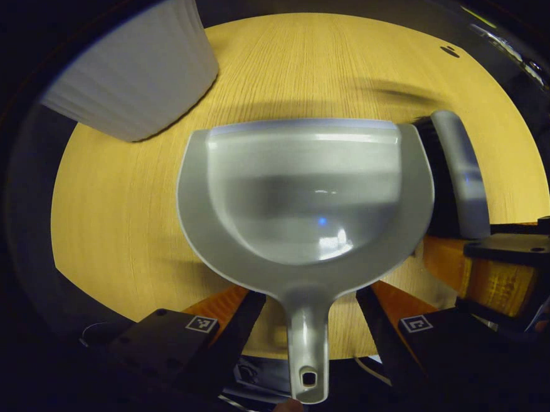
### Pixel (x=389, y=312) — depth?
77 mm

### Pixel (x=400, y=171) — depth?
122 mm

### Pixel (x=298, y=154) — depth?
134 mm

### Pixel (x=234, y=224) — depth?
144 mm

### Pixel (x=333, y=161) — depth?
131 mm

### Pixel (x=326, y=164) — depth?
132 mm

